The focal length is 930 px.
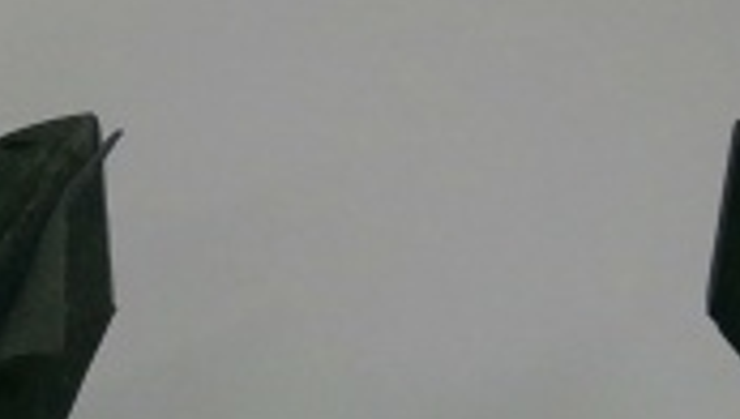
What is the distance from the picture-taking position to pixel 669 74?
11.85 inches

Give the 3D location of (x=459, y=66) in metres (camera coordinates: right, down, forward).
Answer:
(0.028, -0.045, 0.289)

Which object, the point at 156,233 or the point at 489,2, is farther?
the point at 489,2

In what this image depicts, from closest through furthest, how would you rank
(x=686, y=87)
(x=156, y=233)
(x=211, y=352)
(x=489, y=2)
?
(x=211, y=352)
(x=156, y=233)
(x=686, y=87)
(x=489, y=2)

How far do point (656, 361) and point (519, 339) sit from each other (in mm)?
31

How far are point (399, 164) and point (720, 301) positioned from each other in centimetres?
15.4

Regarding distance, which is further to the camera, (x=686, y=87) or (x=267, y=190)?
(x=686, y=87)

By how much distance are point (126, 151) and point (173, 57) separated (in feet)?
0.14

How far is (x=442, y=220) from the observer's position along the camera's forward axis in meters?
0.24

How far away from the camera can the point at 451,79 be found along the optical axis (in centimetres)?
28.4

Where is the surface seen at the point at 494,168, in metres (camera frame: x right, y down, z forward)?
(0.034, -0.012, 0.256)

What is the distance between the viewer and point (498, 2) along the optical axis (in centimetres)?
31.9

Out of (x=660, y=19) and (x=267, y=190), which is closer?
(x=267, y=190)

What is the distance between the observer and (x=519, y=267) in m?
0.23

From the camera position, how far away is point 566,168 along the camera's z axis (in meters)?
0.26

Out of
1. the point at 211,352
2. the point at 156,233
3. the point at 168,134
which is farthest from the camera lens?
the point at 168,134

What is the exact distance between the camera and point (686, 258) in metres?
0.24

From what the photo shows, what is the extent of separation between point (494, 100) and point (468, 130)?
1.8cm

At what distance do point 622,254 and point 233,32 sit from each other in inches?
5.27

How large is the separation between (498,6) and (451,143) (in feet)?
0.26

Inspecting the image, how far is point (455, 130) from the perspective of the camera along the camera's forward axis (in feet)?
0.87

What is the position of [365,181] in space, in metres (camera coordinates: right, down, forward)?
(-0.001, -0.008, 0.246)

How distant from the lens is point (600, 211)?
0.820ft
